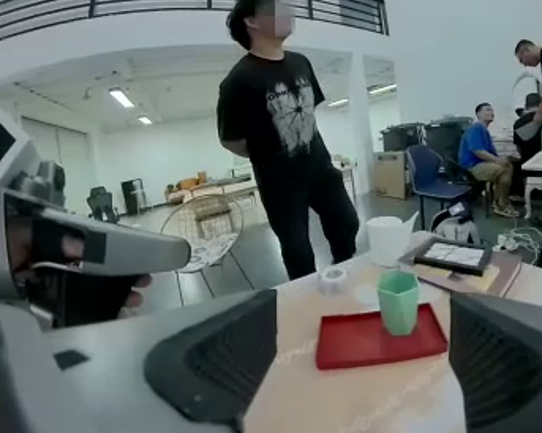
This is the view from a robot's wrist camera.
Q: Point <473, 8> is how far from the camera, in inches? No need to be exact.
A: ~60 in.
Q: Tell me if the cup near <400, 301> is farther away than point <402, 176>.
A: No.
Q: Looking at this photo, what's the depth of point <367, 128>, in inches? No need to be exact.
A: ~125 in.
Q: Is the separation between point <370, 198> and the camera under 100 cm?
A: No.
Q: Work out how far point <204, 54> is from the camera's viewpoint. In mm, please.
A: ~2686 mm.
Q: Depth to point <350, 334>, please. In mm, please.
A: ~372 mm.
